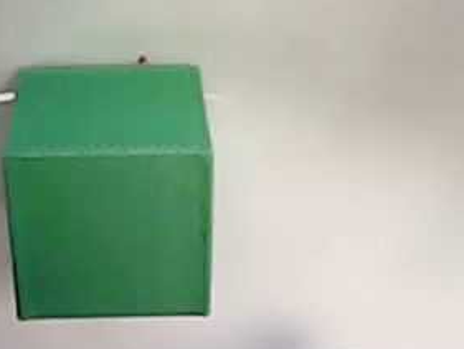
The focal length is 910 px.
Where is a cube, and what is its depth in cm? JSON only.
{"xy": [108, 152], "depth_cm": 8.8}
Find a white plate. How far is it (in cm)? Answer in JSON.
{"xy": [426, 23], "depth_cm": 9.8}
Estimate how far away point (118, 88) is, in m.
0.10
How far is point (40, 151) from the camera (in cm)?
8.7
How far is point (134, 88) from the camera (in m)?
0.10
